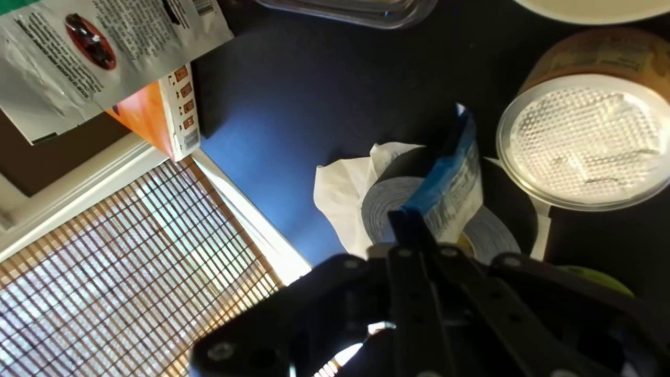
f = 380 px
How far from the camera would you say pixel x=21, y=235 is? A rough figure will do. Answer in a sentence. In this image, the depth of pixel x=21, y=235 is roughly 90 cm.
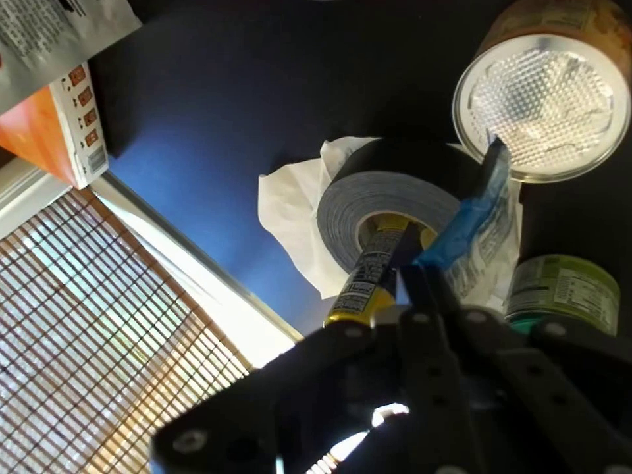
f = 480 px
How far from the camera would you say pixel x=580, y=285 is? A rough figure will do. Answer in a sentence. In this image, the depth of pixel x=580, y=285 is roughly 36 cm.
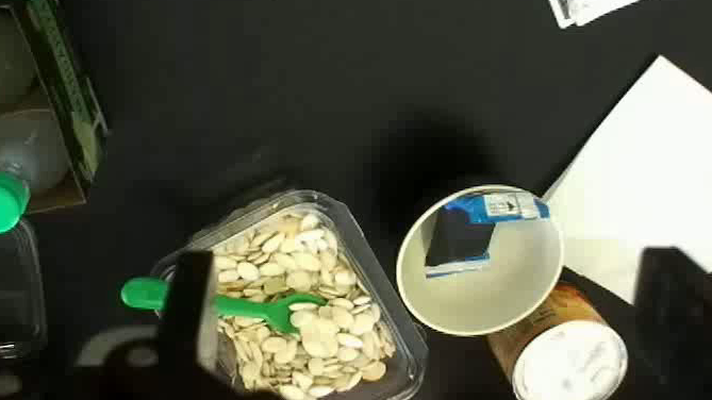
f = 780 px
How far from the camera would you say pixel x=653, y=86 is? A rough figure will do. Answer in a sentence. In this image, the depth of pixel x=653, y=86 is roughly 56 cm.
